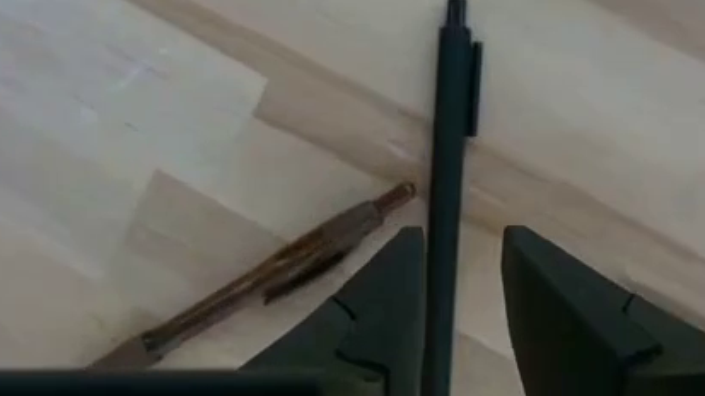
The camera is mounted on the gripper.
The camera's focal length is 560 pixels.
The black pen at pixel (461, 52): still ahead of the fingertips after they advance 0.042 m in the direction they face? Return JSON.
Answer:
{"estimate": true}
Relative to my fingertips, how far to the side is the brown pen at pixel (309, 256) (meters)? Return JSON. Count right as positive.
Answer:
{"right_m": -0.048}
I want to point straight at the brown pen at pixel (309, 256). In my camera view, up or down? Return JSON.
Answer:
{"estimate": "down"}
